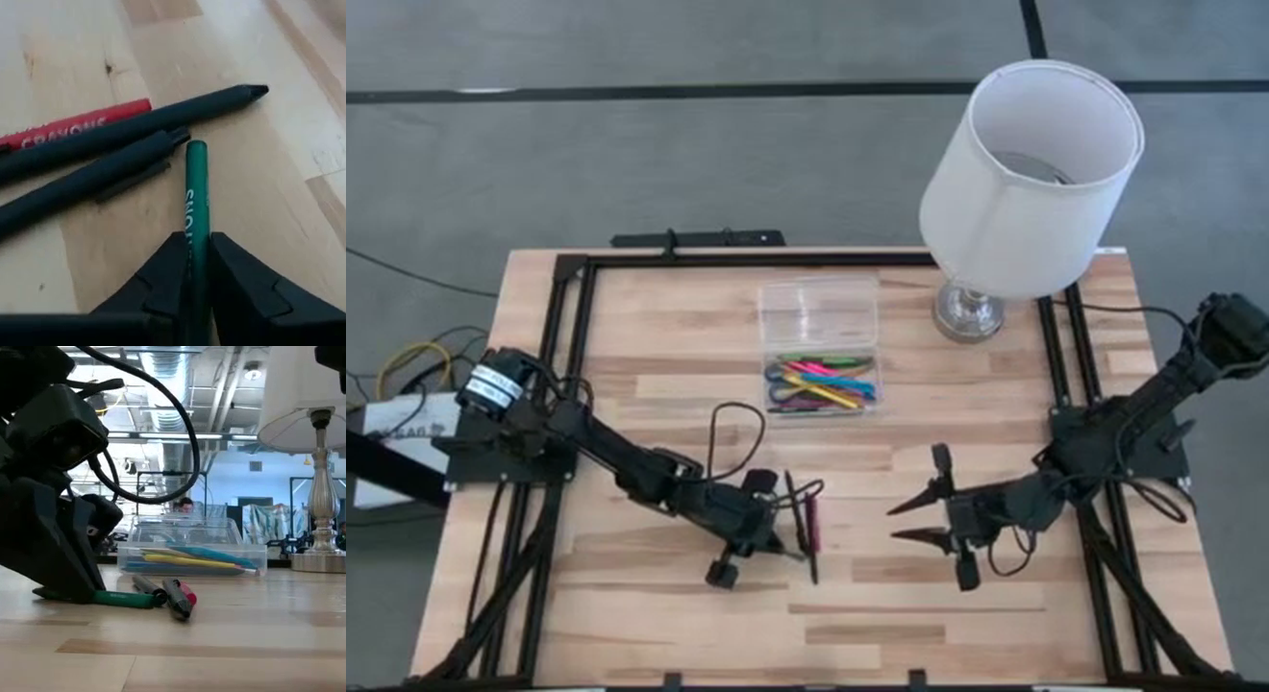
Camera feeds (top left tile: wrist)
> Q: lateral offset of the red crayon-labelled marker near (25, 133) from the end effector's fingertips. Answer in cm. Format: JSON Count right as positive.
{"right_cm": -5}
